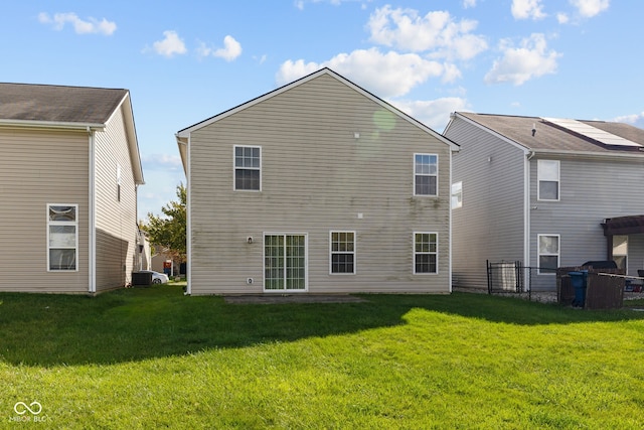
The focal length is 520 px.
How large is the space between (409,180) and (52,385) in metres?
13.0

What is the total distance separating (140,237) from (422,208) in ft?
74.0

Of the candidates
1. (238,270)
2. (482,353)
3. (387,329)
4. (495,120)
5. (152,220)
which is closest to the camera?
(482,353)

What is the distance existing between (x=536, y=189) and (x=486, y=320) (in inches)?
382

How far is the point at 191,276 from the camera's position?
52.0ft

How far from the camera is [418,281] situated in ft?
57.0

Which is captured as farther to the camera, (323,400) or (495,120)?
(495,120)

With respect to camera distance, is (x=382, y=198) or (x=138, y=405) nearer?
(x=138, y=405)

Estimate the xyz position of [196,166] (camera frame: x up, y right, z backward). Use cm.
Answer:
(148, -385, -1596)

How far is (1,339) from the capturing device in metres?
9.32

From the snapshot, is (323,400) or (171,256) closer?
(323,400)

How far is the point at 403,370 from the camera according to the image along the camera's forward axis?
7.69m

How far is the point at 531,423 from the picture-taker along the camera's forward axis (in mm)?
5832

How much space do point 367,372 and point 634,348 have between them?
5.21 meters

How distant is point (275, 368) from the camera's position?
7582mm

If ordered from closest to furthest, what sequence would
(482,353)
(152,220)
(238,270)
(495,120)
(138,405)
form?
(138,405)
(482,353)
(238,270)
(495,120)
(152,220)

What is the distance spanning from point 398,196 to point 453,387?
10.9 meters

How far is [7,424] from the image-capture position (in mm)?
5590

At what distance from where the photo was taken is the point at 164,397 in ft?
20.9

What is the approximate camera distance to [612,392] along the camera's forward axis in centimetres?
695

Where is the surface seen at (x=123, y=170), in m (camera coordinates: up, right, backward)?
(1.78, -8.00, -20.92)

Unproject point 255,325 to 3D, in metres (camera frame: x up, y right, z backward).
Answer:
(-2.25, -1.36, -10.56)

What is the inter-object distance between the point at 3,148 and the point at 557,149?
18.7 m
